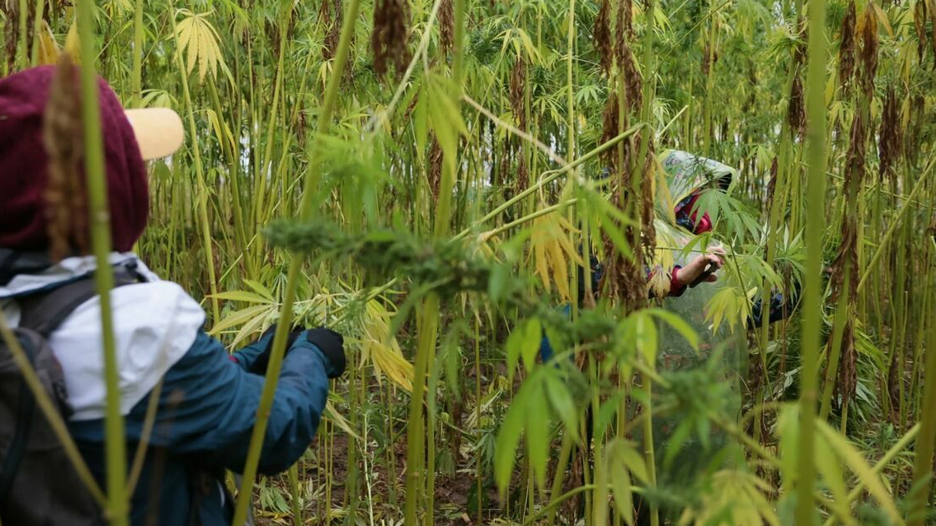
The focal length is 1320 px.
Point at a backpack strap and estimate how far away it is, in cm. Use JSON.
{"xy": [66, 300], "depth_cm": 156.7}
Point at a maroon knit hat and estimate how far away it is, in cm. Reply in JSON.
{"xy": [29, 162], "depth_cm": 157.6}
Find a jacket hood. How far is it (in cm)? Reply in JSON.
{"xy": [78, 336], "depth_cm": 154.2}
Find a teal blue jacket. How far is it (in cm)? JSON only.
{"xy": [207, 452], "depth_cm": 163.8}
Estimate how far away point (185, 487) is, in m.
1.65
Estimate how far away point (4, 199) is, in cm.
159.3
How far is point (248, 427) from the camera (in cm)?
162.4
